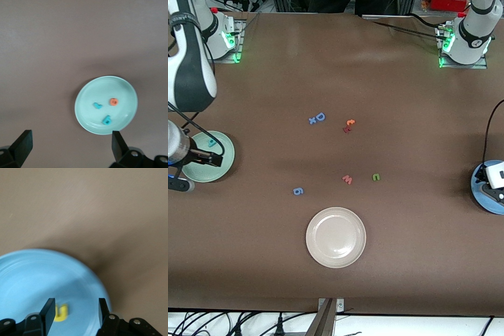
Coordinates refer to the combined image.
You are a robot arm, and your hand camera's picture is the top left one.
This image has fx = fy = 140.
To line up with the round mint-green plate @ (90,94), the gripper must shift right.
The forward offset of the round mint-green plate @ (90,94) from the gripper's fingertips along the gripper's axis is 260 mm.
